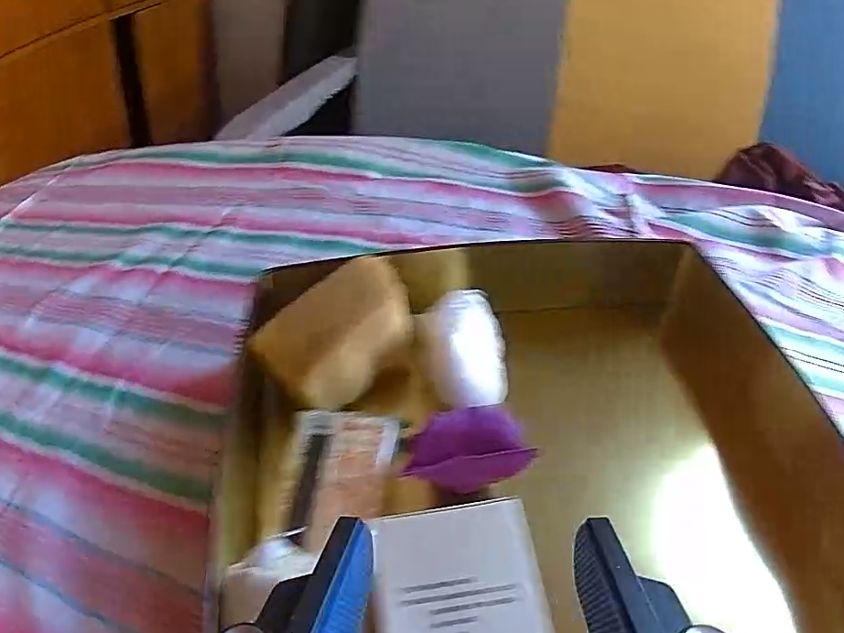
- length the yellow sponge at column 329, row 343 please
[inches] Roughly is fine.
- 3 inches
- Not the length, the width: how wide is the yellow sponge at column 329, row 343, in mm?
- 57 millimeters
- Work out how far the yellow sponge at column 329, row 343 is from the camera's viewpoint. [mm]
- 272 millimeters
